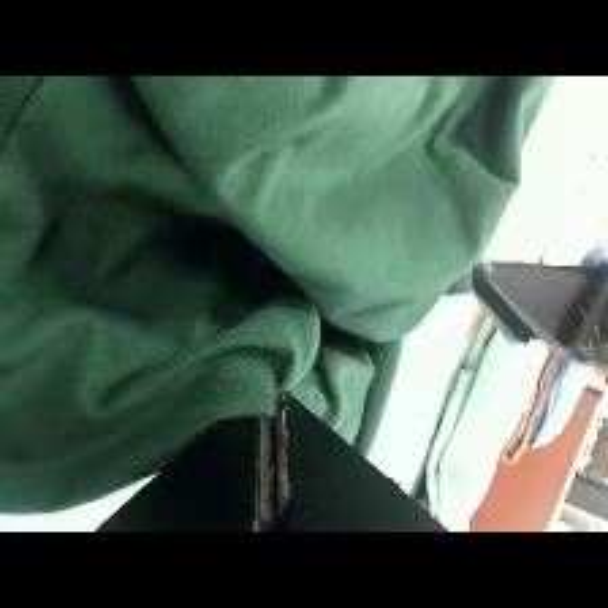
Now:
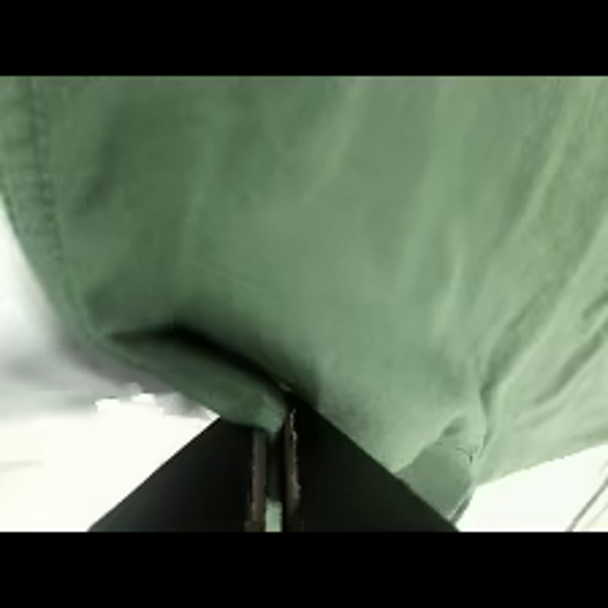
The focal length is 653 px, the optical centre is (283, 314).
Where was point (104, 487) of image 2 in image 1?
out of view
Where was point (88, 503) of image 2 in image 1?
out of view
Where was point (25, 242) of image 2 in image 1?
out of view
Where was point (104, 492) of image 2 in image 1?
out of view
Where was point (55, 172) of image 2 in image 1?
out of view
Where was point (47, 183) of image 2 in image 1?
out of view
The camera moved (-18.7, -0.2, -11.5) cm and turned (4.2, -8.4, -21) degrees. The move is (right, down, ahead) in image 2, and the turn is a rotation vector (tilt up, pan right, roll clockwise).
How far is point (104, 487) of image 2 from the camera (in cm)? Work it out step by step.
In image 1: out of view, so can't triangulate
Estimated depth: about 14.7 cm
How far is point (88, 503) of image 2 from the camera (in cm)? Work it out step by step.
In image 1: out of view, so can't triangulate
Estimated depth: about 14.7 cm
